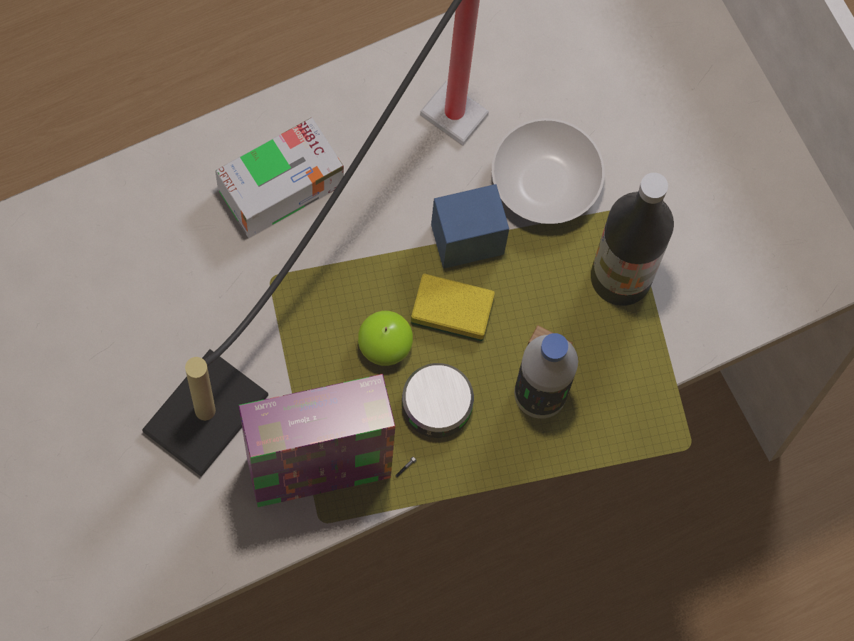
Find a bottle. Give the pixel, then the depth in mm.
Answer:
[633,243], 2517 mm

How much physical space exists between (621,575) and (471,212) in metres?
0.979

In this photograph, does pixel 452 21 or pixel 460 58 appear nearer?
pixel 460 58

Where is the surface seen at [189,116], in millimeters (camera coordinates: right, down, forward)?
(-389, -335, 3640)

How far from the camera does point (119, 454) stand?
262.3cm

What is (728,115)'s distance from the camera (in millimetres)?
2789

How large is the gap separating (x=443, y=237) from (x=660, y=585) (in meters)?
0.996

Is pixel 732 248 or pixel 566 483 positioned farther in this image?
pixel 566 483

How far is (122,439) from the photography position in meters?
2.629

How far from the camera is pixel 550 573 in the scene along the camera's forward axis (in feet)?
11.235

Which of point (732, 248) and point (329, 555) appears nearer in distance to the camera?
point (732, 248)

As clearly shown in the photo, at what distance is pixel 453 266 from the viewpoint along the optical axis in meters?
2.710

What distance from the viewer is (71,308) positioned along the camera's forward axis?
8.785 ft

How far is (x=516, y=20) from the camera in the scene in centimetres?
281.9

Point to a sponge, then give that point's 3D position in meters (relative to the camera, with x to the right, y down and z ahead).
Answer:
(452, 307), at (0.031, -0.016, 2.668)

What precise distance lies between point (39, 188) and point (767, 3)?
0.918 metres

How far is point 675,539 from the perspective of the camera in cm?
344.8

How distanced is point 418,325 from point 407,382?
0.089 metres

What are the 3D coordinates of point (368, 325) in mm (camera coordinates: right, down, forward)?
(-69, 6, 2627)
